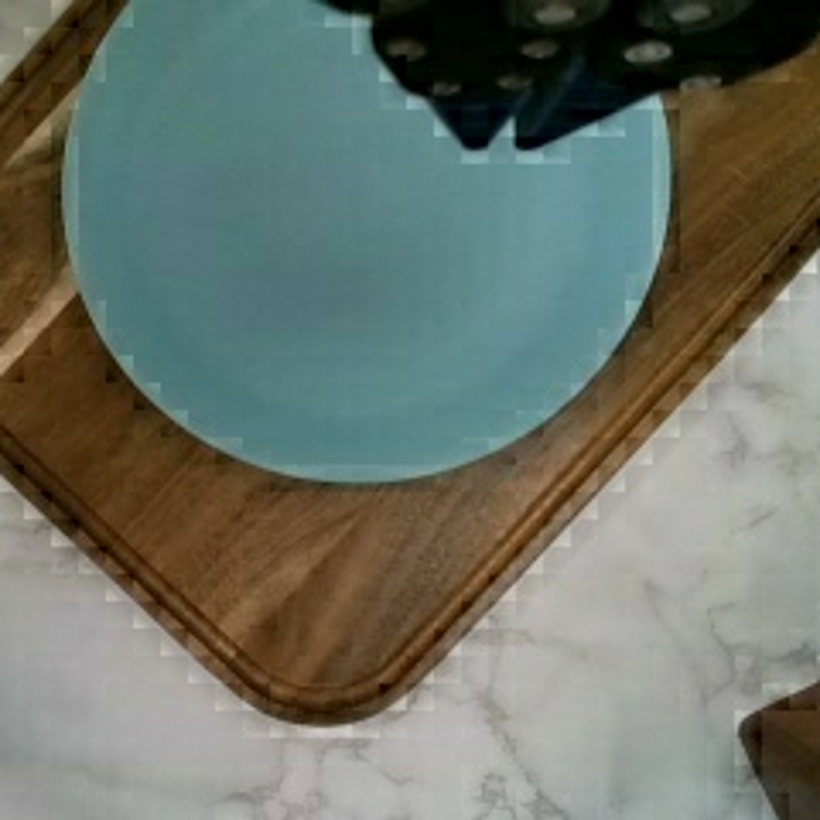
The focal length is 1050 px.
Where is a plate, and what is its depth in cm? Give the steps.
Position in the image: (360, 285)
Edge pixels: (65, 170), (623, 332)
Size in the image = √((623 − 65)² + (332 − 170)²) = 581 px
True size ≈ 24.5 cm
Distance from the camera = focal length × true size ÷ size in the image = 1050 × 24.5 ÷ 581 = 44.3 cm
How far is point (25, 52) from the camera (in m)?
0.50
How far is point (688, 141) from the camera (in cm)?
45.1
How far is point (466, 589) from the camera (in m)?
0.46
